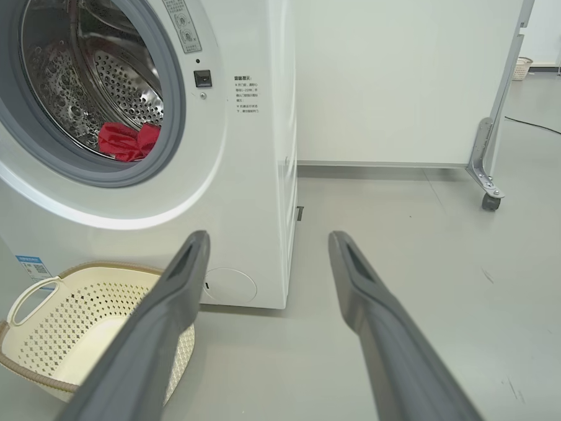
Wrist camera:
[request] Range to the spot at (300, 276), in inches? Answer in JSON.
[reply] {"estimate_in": 28.6}
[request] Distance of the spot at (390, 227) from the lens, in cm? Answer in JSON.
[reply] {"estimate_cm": 89.0}
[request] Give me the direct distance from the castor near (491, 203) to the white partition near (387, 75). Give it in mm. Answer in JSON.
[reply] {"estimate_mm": 483}
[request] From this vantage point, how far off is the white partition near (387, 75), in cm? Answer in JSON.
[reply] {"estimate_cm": 93.3}
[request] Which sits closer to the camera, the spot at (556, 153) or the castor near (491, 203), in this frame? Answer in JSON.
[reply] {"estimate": "castor near (491, 203)"}
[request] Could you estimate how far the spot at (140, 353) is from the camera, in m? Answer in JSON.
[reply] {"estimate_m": 0.063}
